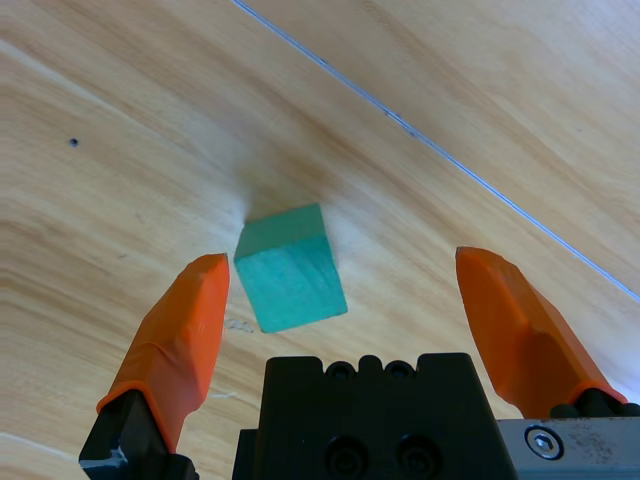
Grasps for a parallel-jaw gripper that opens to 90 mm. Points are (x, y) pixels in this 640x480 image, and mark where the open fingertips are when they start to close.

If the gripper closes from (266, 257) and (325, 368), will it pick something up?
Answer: No

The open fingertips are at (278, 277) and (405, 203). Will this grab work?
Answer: No

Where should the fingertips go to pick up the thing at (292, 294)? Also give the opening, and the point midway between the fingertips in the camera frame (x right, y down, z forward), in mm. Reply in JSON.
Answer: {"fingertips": [[232, 273], [354, 238]], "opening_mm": 63, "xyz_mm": [-13, 7, 196]}

